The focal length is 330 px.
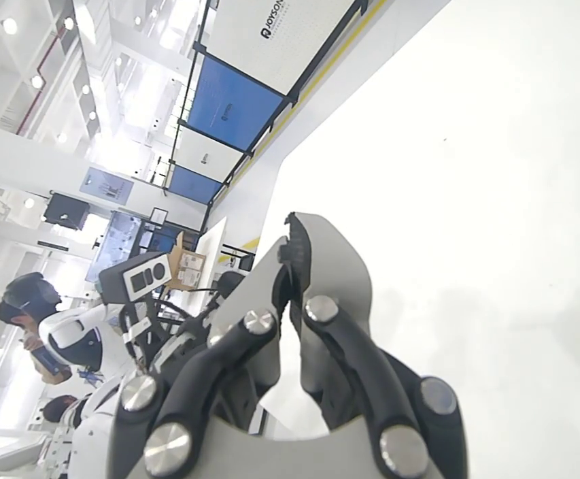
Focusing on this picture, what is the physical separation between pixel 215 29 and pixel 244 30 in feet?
0.82

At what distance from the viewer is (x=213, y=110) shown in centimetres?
341.6

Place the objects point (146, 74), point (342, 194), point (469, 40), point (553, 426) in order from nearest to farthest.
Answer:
point (553, 426) → point (469, 40) → point (342, 194) → point (146, 74)

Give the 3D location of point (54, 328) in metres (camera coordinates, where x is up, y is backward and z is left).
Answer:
(-0.403, -1.387, 1.048)

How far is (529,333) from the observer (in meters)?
0.21

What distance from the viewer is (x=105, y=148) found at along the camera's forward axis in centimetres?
582.9

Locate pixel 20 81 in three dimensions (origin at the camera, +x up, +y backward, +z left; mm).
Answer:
(2570, -5082, 4376)

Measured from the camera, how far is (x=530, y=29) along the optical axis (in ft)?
0.91

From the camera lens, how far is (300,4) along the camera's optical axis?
2.24 meters

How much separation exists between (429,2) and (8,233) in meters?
6.87

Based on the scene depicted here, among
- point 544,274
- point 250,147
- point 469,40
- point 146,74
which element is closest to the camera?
point 544,274

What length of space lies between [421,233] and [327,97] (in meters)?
2.24

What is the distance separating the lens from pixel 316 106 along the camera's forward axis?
7.965 ft

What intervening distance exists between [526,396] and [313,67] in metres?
2.99

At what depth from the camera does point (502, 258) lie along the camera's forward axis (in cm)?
23.8

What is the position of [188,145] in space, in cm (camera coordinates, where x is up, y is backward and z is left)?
(122.2, -405.5, 128.8)

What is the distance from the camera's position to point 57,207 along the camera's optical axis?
4.73m

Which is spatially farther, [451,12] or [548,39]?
[451,12]

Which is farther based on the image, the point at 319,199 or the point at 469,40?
the point at 319,199

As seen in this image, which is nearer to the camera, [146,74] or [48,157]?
[48,157]

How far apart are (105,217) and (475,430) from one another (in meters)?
5.54

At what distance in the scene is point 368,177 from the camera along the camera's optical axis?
0.44 metres

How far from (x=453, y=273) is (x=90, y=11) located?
7.05 metres
